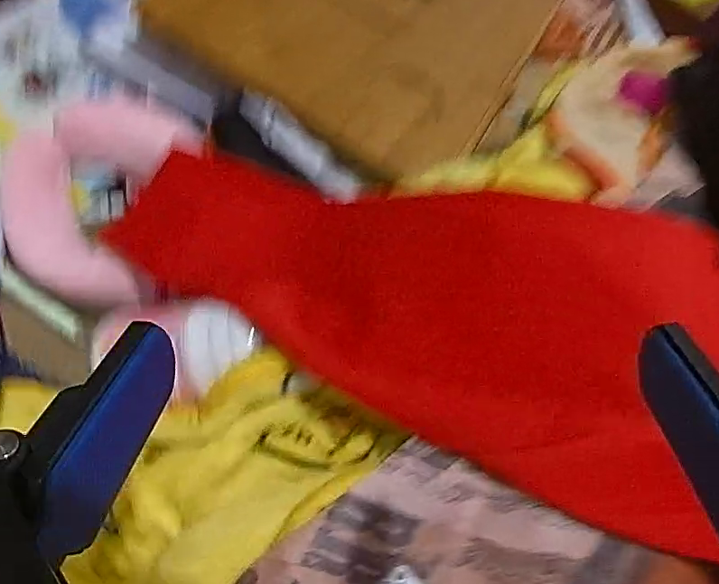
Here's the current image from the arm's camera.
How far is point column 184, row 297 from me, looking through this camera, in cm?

approx. 32.4 cm

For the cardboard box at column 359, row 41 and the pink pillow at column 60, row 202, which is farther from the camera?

the cardboard box

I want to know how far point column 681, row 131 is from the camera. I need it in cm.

approx. 36.5 cm

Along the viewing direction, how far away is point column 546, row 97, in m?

approx. 0.553 m

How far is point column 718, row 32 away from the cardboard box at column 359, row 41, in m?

approx. 0.321 m

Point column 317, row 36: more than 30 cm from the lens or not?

yep

